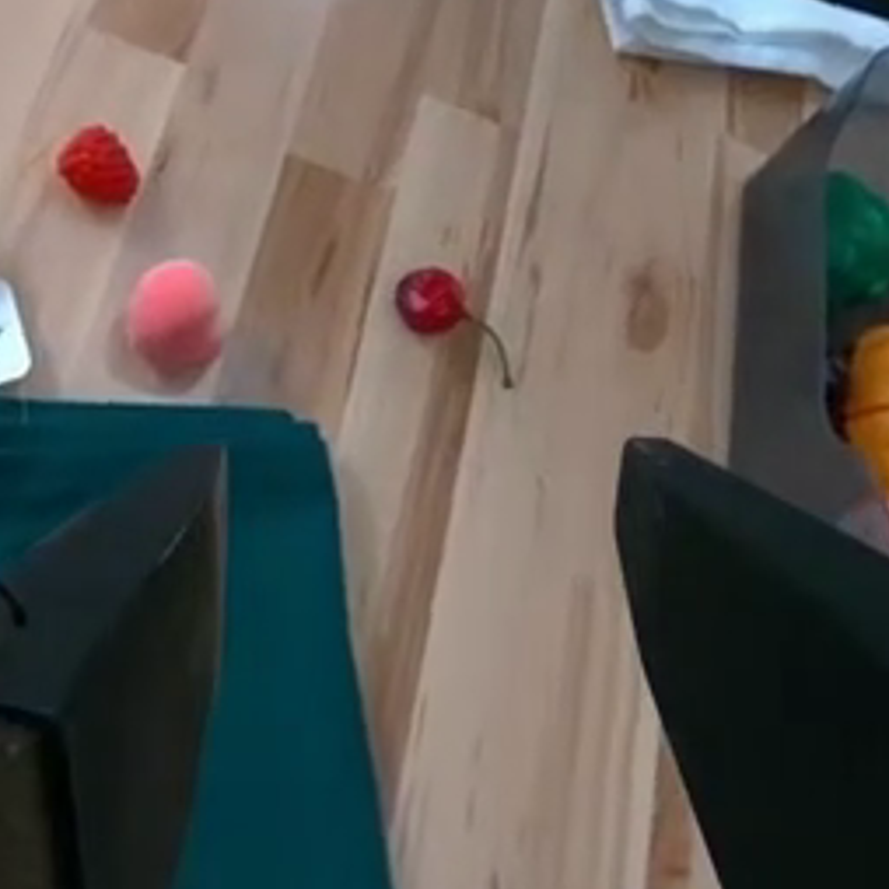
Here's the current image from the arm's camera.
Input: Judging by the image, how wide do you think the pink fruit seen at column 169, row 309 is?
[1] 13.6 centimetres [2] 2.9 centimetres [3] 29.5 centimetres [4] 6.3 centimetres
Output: 2
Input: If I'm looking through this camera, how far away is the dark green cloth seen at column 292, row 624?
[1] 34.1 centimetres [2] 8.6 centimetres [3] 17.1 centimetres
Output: 1
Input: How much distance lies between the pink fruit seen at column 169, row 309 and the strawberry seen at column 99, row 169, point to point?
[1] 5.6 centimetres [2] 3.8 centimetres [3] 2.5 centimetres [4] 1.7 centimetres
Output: 1
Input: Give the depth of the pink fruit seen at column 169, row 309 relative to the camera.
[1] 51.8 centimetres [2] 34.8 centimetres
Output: 2
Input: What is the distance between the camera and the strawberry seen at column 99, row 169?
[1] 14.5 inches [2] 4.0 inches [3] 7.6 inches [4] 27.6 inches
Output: 1
